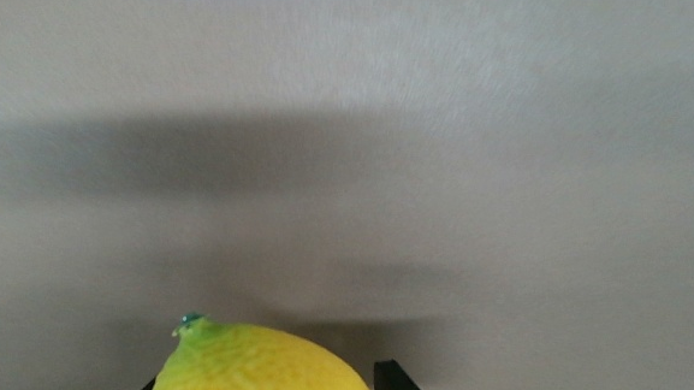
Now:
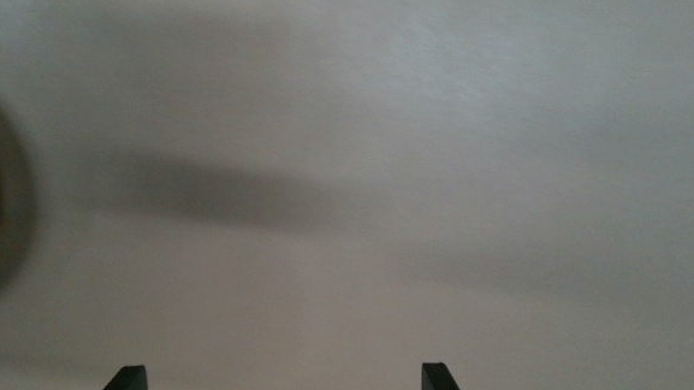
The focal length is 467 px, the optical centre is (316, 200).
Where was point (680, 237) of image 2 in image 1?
out of view
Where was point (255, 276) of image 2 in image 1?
out of view
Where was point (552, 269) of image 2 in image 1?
[328, 104]
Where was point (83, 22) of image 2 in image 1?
out of view
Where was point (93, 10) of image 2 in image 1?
out of view
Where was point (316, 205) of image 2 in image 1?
out of view
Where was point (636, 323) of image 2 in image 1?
[560, 181]
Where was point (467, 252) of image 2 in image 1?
[136, 112]
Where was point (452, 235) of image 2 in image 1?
[91, 83]
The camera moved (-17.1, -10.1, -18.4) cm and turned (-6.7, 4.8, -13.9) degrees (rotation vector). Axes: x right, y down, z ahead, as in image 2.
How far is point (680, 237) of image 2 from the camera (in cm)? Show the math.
In image 1: out of view, so can't triangulate
Depth by eye ≈ 33.3 cm
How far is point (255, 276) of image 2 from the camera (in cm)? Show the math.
In image 1: out of view, so can't triangulate
Depth by eye ≈ 33.5 cm
